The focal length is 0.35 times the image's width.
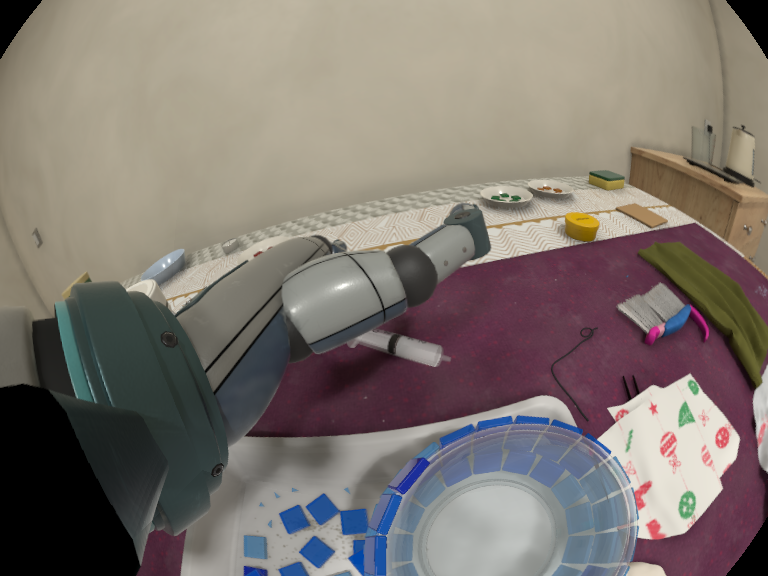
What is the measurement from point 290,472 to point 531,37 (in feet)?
2.946

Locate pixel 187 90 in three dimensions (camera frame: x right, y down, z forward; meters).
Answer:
(-0.479, -0.482, 0.404)

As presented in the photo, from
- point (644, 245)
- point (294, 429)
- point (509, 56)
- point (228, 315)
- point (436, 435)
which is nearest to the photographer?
point (228, 315)

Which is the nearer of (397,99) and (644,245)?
(644,245)

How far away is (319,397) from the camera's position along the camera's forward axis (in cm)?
18.9

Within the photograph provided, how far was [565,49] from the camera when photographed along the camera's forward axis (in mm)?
397

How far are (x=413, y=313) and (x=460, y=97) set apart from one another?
552mm

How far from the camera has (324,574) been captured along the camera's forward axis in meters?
0.082

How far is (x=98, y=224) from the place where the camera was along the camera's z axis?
532mm

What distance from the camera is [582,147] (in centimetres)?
56.5

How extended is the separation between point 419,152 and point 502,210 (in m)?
0.274

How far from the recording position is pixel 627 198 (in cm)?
40.3

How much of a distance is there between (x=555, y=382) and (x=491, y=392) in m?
0.049

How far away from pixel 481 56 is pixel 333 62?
0.343 m

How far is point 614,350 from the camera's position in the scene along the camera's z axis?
6.27 inches

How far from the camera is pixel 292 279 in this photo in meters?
0.081

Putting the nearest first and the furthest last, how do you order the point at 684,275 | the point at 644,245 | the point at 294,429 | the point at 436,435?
the point at 436,435, the point at 294,429, the point at 684,275, the point at 644,245

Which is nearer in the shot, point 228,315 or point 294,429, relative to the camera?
point 228,315

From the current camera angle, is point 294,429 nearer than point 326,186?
Yes

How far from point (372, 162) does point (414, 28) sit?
351mm

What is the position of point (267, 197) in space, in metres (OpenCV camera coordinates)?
(-0.290, -0.225, 0.602)

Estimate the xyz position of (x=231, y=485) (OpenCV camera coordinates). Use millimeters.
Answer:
(-100, 130, 123)

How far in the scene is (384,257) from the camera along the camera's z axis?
8.7 centimetres
